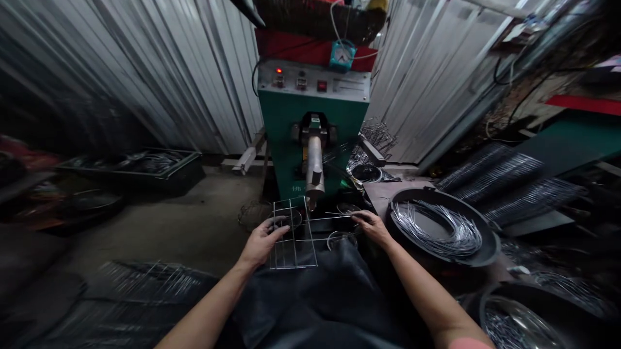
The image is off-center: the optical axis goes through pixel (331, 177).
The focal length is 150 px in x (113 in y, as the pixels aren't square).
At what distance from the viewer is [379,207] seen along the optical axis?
2.346ft

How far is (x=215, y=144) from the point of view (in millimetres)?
1250

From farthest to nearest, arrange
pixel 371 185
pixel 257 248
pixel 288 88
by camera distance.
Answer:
pixel 371 185 > pixel 288 88 > pixel 257 248

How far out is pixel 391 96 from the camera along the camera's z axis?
105.8 centimetres

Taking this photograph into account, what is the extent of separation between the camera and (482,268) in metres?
0.535

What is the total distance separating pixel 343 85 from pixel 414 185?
75.5 centimetres

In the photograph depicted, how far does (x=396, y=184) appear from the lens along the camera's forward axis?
88.3cm

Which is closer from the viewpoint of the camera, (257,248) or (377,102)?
(257,248)

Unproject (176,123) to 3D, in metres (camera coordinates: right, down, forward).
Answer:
(-1.090, -0.504, 1.079)

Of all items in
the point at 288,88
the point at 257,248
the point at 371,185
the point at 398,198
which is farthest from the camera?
the point at 371,185

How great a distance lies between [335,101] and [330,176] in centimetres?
49.0

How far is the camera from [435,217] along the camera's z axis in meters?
0.689

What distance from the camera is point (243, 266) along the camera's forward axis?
0.281m

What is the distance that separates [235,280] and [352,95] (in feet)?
2.212

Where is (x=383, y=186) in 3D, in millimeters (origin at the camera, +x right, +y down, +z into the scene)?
(286, 64, 852)

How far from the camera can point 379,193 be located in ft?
2.593

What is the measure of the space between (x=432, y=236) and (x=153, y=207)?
1761 mm

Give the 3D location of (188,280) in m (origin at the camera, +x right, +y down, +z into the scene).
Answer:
(-0.517, 0.494, 0.553)

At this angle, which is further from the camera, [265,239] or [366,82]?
[366,82]

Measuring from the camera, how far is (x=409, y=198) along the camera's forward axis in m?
0.752

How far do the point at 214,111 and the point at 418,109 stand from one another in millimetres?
1464

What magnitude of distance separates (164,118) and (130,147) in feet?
3.550

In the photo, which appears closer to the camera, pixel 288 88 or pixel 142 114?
pixel 288 88
